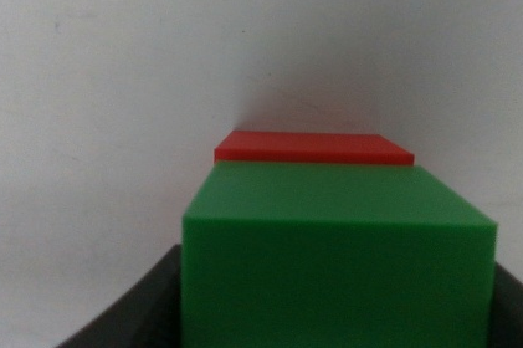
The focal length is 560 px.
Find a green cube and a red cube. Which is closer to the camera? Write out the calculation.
Green cube: pixel (338, 276), depth ≈ 10.6 cm
Red cube: pixel (314, 148), depth ≈ 16.9 cm
Comparison: 10.6 < 16.9
Closer: green cube
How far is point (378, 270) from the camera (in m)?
0.11
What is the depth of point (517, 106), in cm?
18.9
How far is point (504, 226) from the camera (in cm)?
19.5
